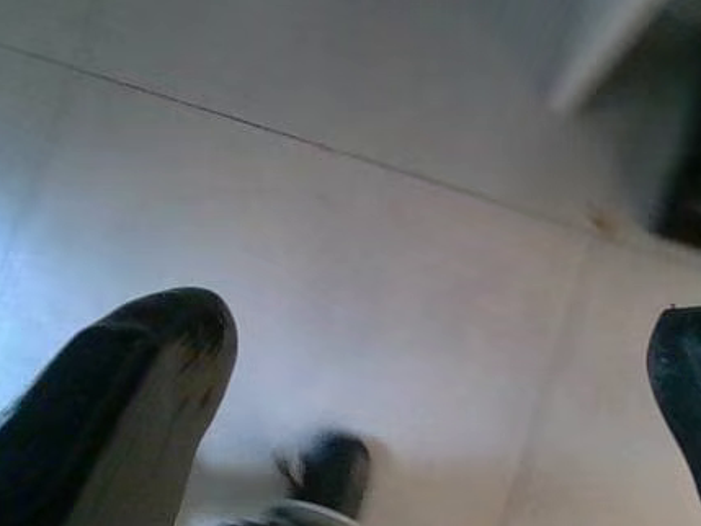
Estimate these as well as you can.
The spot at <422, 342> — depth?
65.5 centimeters, roughly.
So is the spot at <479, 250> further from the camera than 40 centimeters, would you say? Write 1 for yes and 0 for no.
1
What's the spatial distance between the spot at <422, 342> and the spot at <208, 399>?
approx 56.7 centimeters
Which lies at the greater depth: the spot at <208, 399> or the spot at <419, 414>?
The more distant is the spot at <419, 414>.
